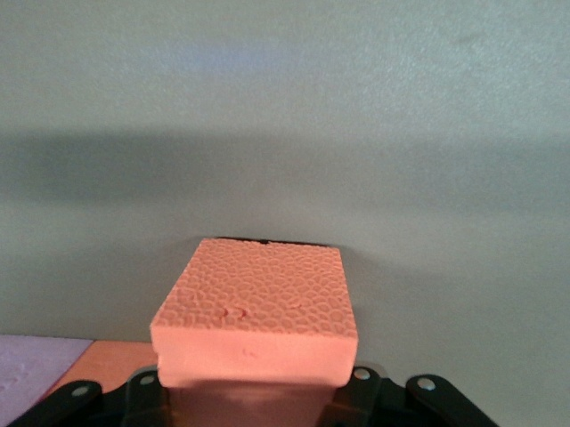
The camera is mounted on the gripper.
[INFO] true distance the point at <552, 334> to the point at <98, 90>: 23.8 cm
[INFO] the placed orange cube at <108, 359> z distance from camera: 16.5 cm
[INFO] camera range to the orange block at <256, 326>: 9.6 cm
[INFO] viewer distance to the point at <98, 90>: 14.5 cm
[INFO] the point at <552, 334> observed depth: 16.6 cm
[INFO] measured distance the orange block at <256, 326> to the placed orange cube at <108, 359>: 11.2 cm
